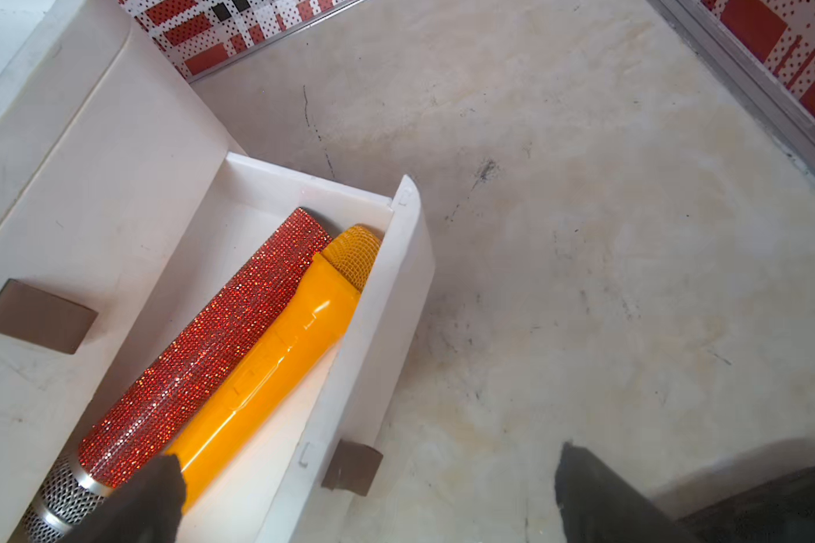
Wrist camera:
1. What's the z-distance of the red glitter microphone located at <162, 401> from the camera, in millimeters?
230 millimeters
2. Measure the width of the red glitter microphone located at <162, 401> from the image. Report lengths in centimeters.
3.8 centimeters
